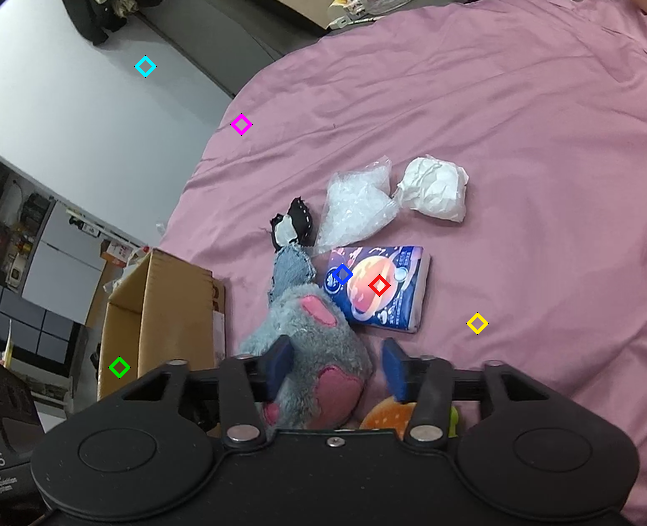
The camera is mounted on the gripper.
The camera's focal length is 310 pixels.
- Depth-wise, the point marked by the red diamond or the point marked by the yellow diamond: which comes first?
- The point marked by the yellow diamond.
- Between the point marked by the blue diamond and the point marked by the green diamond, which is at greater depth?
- The point marked by the green diamond.
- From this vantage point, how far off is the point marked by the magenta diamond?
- Approximately 50.1 cm.
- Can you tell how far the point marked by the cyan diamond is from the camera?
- Approximately 110.7 cm.
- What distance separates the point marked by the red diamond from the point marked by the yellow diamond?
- Approximately 6.4 cm.
